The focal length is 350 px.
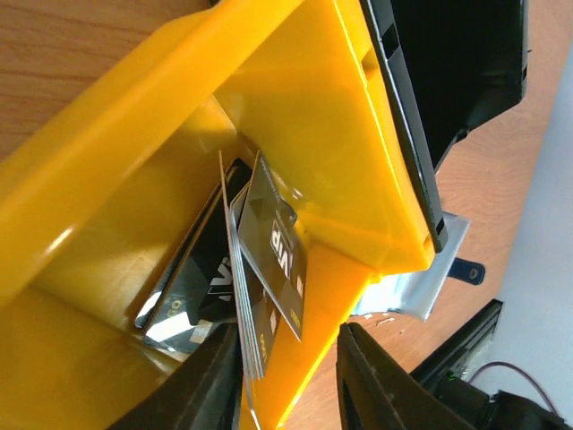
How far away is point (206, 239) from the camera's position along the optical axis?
156 mm

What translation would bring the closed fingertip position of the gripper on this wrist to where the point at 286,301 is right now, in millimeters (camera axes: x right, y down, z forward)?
(0, 3, 59)

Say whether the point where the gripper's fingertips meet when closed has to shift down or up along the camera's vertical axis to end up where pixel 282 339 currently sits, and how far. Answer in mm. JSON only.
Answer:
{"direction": "down", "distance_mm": 32}

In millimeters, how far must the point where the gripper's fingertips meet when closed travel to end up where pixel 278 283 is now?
56

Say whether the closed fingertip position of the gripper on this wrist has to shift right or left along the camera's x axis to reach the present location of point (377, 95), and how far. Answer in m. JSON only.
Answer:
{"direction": "right", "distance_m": 0.026}

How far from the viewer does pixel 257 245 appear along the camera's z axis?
13.6 centimetres

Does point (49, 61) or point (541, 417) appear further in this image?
point (541, 417)

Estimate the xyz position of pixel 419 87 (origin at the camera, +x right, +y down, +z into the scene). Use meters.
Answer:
(0.091, -0.087, 0.235)

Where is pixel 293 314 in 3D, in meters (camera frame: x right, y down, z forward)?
(0.004, 0.045, 0.160)

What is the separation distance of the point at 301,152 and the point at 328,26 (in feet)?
0.199

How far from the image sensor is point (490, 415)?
1.523ft

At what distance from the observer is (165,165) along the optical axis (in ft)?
0.461

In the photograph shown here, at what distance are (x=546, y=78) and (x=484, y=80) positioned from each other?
0.440 metres

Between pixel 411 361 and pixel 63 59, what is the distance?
45.4 centimetres

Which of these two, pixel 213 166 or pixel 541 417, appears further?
pixel 541 417

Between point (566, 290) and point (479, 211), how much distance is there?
1.230 ft

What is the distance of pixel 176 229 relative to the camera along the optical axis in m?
0.151

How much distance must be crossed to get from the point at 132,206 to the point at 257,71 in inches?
2.74

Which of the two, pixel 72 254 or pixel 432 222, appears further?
pixel 432 222

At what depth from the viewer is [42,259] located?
0.172 feet

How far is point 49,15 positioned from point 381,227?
141 mm

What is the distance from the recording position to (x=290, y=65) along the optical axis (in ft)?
0.340

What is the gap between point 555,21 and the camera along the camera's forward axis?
47.4cm

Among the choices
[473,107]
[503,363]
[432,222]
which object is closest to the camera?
[432,222]

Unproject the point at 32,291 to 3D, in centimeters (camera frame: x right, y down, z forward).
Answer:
(-8.4, 2.5, 11.5)

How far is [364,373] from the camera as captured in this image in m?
0.069

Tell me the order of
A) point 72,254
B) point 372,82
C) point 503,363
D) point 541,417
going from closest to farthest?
point 372,82 < point 72,254 < point 541,417 < point 503,363
